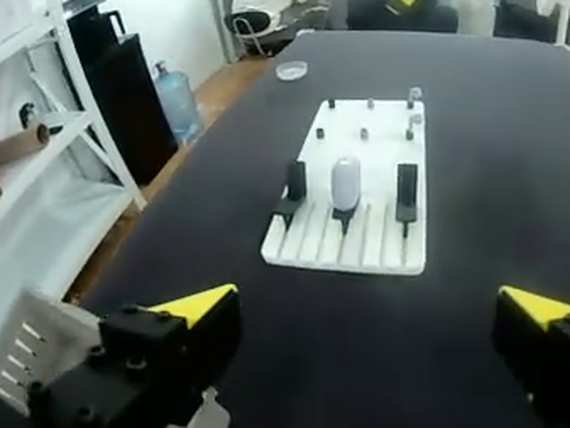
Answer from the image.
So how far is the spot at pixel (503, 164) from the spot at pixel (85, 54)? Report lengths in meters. 1.728 m
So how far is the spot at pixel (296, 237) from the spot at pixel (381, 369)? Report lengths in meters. 0.156 m
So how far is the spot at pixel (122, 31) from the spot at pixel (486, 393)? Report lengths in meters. 1.907 m
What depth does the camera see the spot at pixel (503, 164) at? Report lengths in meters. 0.364 m
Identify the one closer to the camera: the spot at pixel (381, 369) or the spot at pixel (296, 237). the spot at pixel (381, 369)
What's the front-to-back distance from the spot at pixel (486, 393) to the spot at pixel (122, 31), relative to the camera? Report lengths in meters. 1.280 m
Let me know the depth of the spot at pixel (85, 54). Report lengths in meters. 1.378 m
